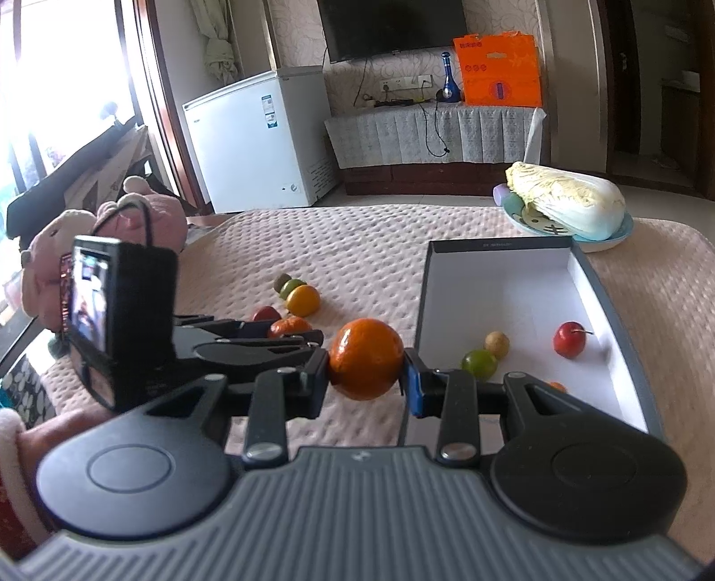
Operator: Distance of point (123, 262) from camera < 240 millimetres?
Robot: Yes.
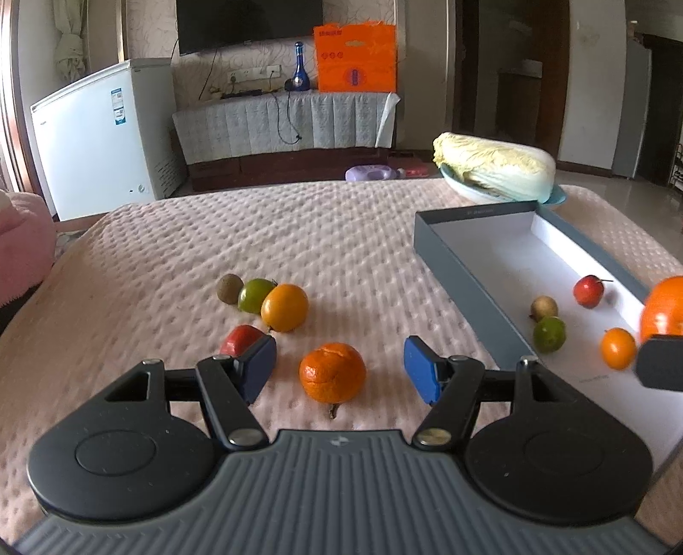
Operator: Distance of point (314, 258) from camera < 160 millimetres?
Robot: No.
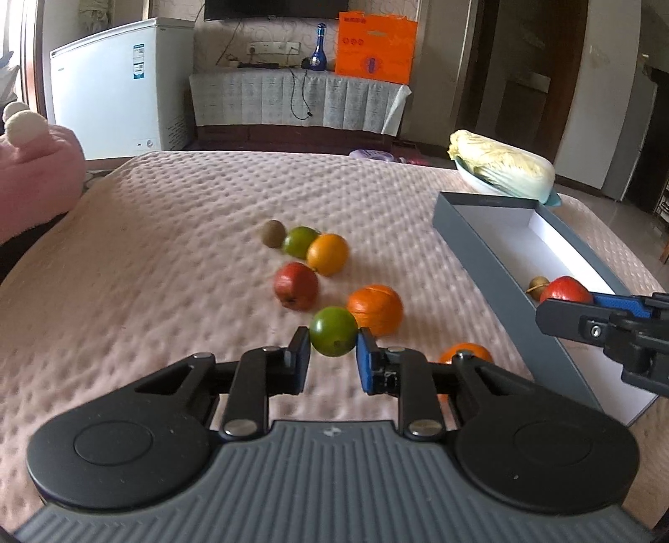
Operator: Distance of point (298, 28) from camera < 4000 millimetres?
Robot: Yes.
